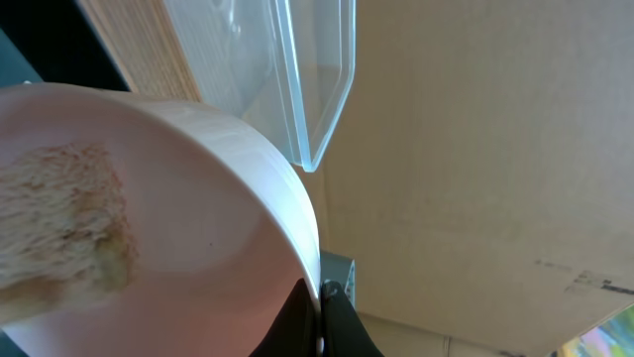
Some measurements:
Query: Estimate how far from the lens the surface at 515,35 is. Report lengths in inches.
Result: About 17.7 inches.
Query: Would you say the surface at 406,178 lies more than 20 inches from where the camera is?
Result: Yes.
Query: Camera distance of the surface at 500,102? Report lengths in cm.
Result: About 52.5 centimetres.
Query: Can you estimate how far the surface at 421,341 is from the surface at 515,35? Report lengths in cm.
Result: About 113.7 centimetres.
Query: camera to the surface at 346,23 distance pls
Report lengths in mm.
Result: About 358 millimetres.
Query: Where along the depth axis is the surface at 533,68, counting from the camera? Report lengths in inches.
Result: About 18.6 inches.
